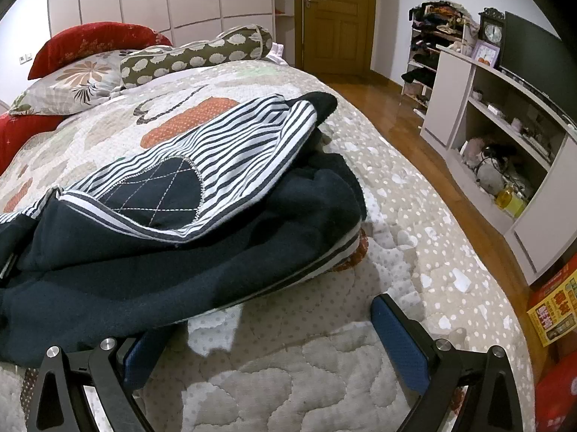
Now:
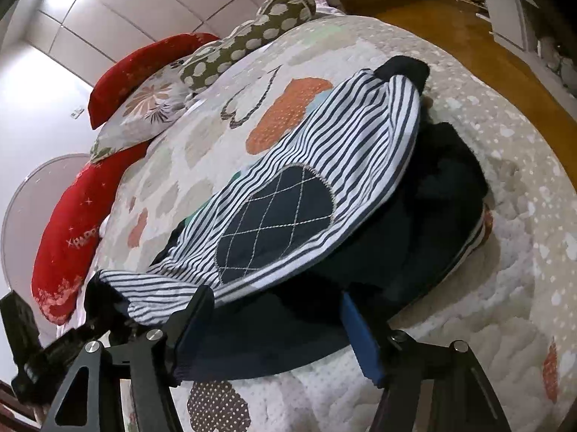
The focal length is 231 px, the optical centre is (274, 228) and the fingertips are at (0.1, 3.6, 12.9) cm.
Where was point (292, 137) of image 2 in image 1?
[184, 136]
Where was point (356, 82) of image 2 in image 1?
[264, 101]
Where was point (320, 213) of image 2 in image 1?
[186, 204]
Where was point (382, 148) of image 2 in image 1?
[265, 156]
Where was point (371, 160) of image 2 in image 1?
[250, 164]
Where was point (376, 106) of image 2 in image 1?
[273, 125]
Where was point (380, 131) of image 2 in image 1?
[268, 145]
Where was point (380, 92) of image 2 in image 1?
[282, 114]
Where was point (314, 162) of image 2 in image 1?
[194, 155]
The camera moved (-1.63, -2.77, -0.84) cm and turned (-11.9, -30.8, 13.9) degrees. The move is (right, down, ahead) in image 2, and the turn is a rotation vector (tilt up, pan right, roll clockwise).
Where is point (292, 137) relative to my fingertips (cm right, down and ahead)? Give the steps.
Match in image 1: (184, 136)
Lens distortion: significant, but it mostly cancels in the depth
Corrected for the turn = (184, 136) rotated by (11.9, 30.8, -13.9) degrees = (284, 96)
Disparity in y = 96 - 137 = -41 px
Pixels from centre = 96 - 228 = -132 px
Depth = (focal length * move down - pixels from centre * move ahead) / disparity = (231 * (-2.77) - (-132) * (-0.84)) / (-41) = (-639.87 - 110.88) / (-41) = -750.75 / (-41) = 18.3 cm
Right of the camera: about 1.5 cm
Down from the camera: about -7.6 cm
Offset = (right, down, depth) - fingertips = (1.5, -7.6, 18.3) - (0.1, 3.6, 12.9) = (1.4, -11.2, 5.4) cm
If I closed now, would that point be between the fingertips? no
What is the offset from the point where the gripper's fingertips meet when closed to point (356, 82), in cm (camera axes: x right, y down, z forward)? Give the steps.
Match in image 1: (264, 101)
Lens distortion: too large to triangulate
Depth: about 13.1 cm
Right of the camera: about 5.8 cm
Down from the camera: about -10.3 cm
Offset = (right, down, depth) - fingertips = (5.8, -10.3, 13.1) - (0.1, 3.6, 12.9) = (5.7, -13.9, 0.2) cm
If I closed now, would that point be between the fingertips? no
